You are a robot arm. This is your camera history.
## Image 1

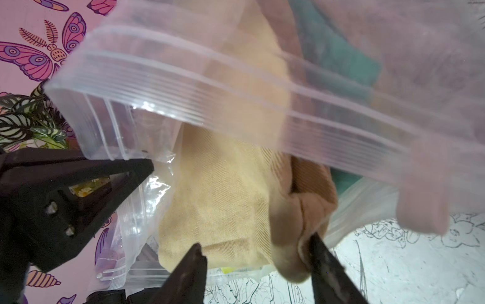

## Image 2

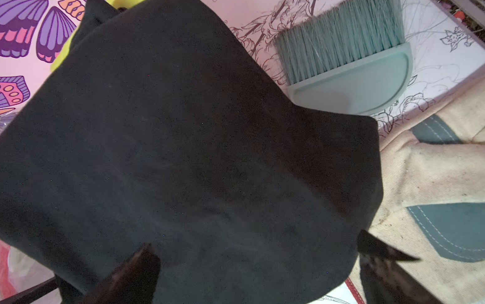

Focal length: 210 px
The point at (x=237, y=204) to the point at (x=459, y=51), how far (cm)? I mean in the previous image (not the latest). 17.8
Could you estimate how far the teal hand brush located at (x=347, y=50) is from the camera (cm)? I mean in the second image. 20.2
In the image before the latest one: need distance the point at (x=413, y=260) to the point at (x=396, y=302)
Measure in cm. 3.3
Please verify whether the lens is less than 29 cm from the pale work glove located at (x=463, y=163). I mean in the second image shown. Yes
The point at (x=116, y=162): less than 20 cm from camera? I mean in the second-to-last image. Yes
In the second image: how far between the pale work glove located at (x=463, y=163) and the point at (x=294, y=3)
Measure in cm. 22.2
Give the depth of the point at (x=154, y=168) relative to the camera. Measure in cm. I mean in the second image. 16.3
